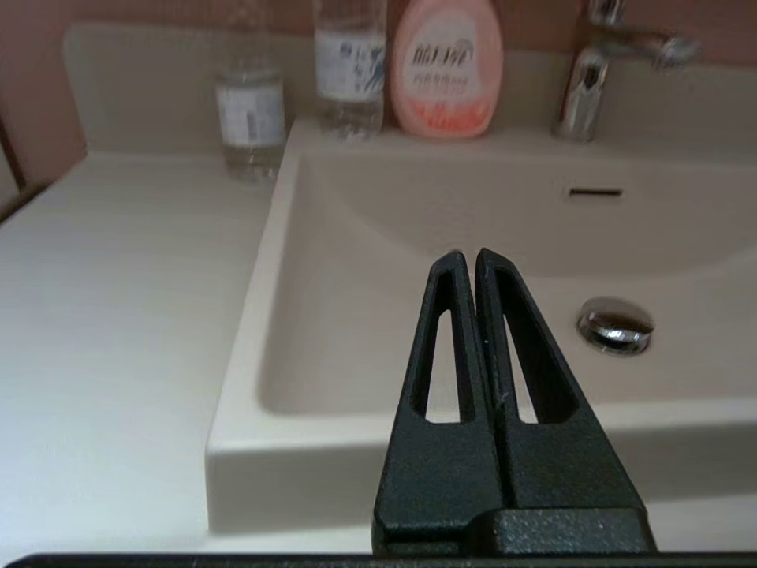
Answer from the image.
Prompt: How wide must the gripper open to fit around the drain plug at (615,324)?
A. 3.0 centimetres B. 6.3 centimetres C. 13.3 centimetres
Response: B

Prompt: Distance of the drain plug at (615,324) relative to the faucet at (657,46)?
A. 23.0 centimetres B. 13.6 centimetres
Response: A

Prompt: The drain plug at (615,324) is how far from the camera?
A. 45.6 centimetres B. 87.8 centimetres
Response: A

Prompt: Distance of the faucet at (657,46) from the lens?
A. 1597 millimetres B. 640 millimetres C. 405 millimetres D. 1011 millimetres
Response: C

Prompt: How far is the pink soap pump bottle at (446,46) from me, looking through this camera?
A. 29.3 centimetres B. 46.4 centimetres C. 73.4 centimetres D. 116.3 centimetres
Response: B

